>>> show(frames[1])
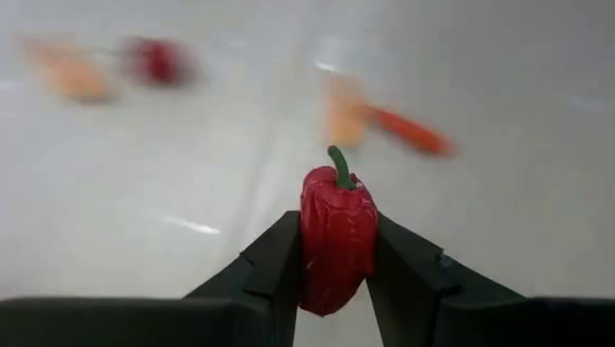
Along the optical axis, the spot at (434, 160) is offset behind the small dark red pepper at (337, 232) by fourteen centimetres.
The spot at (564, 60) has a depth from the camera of twenty-four centimetres.
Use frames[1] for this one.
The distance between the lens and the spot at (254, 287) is six centimetres.
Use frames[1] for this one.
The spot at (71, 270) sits twenty-one centimetres from the camera.
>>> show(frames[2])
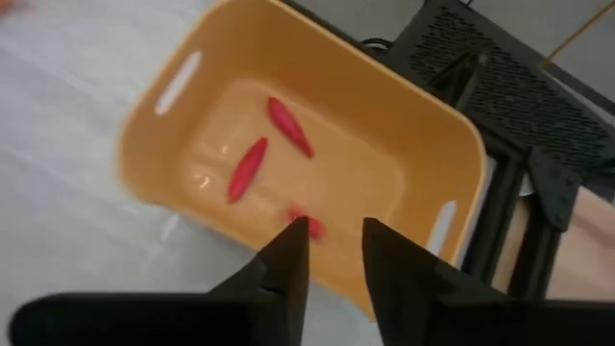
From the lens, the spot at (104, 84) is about twenty-four centimetres away.
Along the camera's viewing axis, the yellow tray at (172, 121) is twenty centimetres out.
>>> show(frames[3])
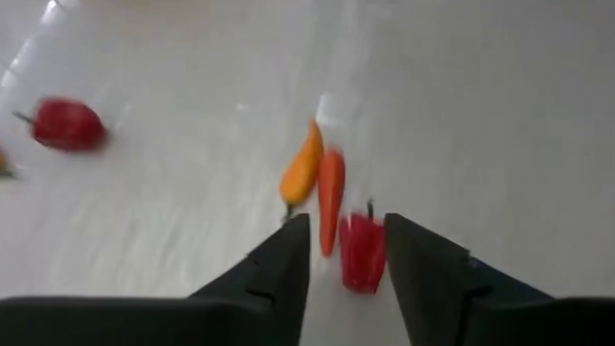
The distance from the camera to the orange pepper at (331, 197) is eighteen centimetres.
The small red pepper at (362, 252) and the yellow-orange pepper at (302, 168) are six centimetres apart.
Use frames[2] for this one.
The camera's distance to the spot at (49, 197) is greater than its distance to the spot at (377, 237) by thirteen centimetres.
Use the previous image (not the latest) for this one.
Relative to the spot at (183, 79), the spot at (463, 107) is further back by nine centimetres.
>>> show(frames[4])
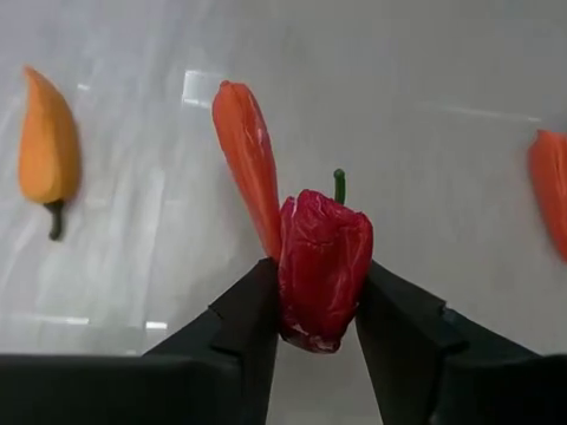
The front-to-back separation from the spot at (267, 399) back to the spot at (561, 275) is seven centimetres.
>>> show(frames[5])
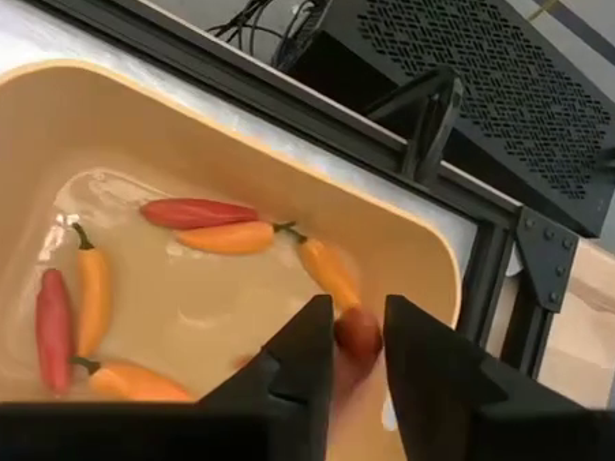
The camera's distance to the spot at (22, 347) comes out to twenty-one centimetres.
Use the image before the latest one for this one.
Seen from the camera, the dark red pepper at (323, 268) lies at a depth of eight centimetres.
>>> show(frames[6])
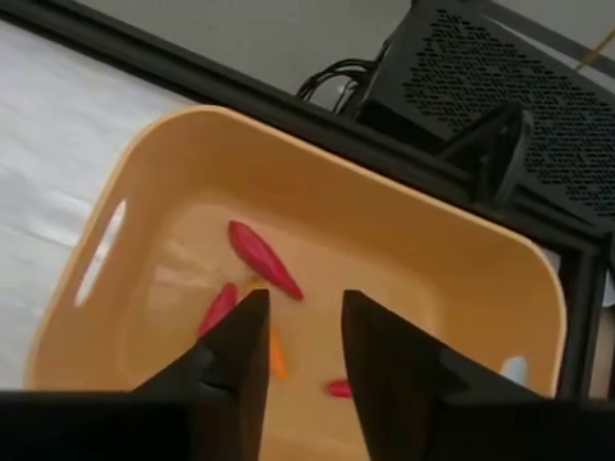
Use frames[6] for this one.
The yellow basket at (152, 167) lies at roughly eighteen centimetres from the camera.
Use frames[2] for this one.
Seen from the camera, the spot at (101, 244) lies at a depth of twenty-two centimetres.
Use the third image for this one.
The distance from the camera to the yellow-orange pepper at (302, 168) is eighteen centimetres.
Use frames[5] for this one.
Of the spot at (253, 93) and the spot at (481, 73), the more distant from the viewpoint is the spot at (481, 73).
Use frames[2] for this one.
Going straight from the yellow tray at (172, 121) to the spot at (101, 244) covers ten centimetres.
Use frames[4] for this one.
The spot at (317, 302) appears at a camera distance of eight centimetres.
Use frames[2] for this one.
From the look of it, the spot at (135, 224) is twenty-three centimetres from the camera.
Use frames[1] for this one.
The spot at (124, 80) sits twenty-four centimetres from the camera.
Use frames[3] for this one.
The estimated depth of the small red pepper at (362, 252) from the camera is sixteen centimetres.
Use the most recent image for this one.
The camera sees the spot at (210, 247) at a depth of twenty-three centimetres.
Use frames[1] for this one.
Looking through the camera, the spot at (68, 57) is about twenty-four centimetres away.
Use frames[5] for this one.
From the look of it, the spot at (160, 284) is twenty-three centimetres from the camera.
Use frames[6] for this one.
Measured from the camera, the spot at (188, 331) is twenty-two centimetres away.
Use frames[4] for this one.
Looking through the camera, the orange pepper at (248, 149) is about ten centimetres away.
